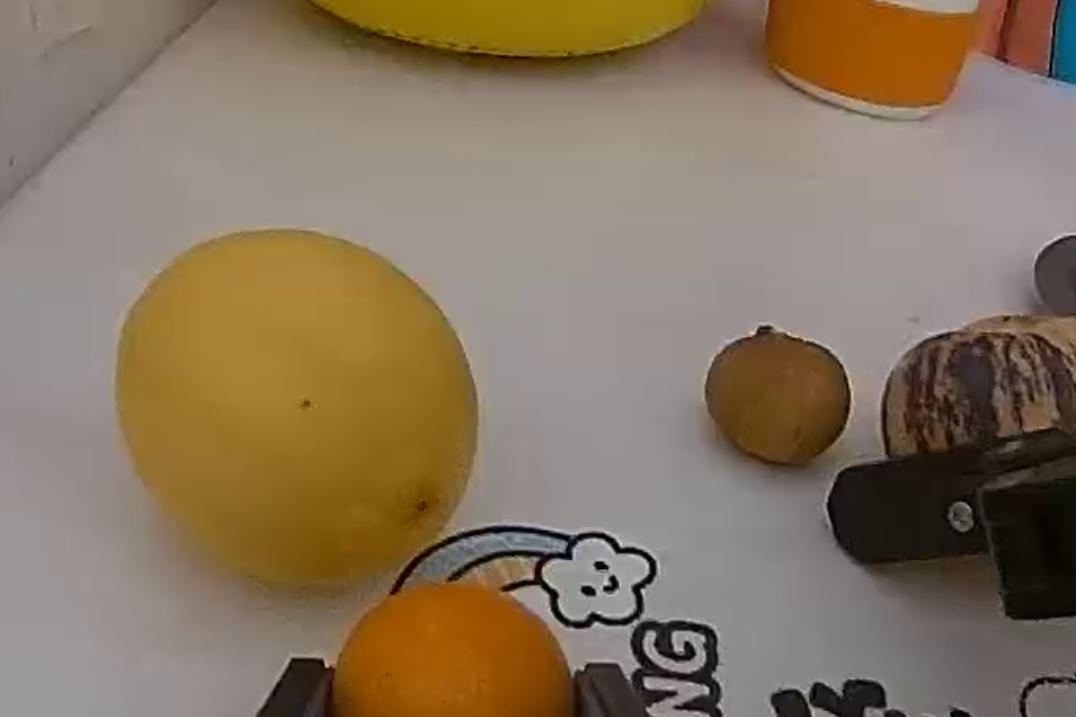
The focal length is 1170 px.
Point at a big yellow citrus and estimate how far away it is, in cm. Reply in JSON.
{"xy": [295, 407], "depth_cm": 16.0}
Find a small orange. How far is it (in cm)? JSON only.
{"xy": [452, 705], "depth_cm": 13.3}
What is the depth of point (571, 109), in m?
0.359
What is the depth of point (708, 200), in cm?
31.9
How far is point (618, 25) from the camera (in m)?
0.368
